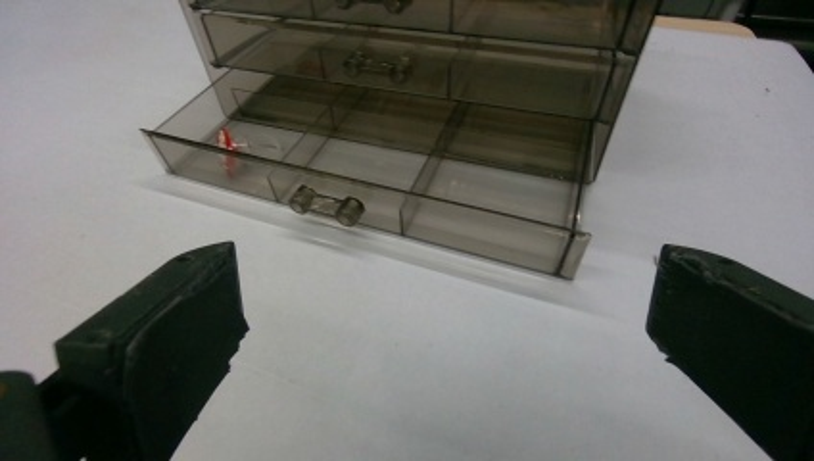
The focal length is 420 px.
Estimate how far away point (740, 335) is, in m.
0.070
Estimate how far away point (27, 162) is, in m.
0.255
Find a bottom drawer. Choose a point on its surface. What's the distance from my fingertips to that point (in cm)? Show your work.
Where the fingertips would meet: at (439, 262), depth ≈ 11.2 cm
Bottom drawer: at (442, 171), depth ≈ 23.2 cm
Ahead = object depth - fingertip depth = 23.2 - 11.2 = 12.0 cm
Right of the fingertips ≈ 1.2 cm
Down from the fingertips ≈ -4.1 cm
Distance = √(ahead² + right² + down²) = √(12.0² + 1.2² + (-4.1)²) = 12.7 cm
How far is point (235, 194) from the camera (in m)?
0.227
